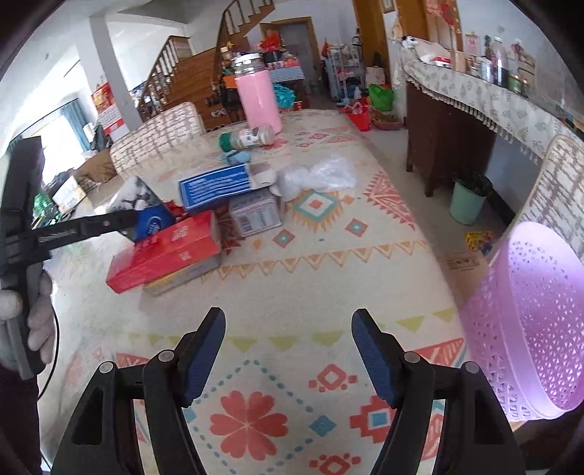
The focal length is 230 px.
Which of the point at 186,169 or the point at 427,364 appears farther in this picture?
the point at 186,169

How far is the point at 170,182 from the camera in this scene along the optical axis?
393 millimetres

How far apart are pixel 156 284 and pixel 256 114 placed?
365 mm

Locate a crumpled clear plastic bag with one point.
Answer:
(318, 175)

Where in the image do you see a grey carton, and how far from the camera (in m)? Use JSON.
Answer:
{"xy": [256, 216], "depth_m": 0.215}

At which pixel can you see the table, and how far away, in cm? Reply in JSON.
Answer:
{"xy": [329, 263], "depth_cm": 18.9}

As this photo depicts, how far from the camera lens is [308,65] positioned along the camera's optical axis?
337.2 centimetres

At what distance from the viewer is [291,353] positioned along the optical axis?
0.477 feet

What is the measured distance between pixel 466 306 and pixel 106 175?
1.084 metres

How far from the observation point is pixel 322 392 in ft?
0.403

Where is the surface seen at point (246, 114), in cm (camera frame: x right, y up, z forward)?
(-8.5, 28.2, 39.5)

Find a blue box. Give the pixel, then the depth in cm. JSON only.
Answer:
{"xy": [215, 185], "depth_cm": 19.7}

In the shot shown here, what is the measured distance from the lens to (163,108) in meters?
2.938

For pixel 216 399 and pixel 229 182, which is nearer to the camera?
pixel 216 399

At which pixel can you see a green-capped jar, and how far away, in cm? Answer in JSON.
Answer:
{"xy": [248, 137], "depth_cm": 36.8}

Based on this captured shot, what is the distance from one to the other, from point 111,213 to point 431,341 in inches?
11.44

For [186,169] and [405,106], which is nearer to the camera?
[186,169]

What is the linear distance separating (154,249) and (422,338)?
0.779ft

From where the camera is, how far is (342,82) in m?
2.851

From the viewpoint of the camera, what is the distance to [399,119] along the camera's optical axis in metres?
2.143

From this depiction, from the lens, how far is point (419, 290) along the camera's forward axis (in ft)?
0.502

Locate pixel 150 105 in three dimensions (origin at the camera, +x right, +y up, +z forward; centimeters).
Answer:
(-226.2, 241.0, 257.7)

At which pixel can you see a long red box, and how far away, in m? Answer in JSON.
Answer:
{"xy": [164, 256], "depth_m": 0.178}
